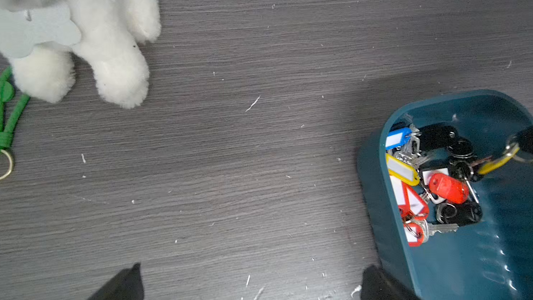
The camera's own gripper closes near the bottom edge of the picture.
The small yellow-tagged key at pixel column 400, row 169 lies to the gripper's right.
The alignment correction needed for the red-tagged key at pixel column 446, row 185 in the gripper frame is 0.214 m to the right and 0.062 m down.
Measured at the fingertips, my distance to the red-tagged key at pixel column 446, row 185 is 0.268 m.
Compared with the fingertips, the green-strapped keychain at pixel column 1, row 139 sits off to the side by 0.247 m to the left.
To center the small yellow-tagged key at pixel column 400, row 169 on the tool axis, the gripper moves 0.164 m to the right and 0.047 m down.
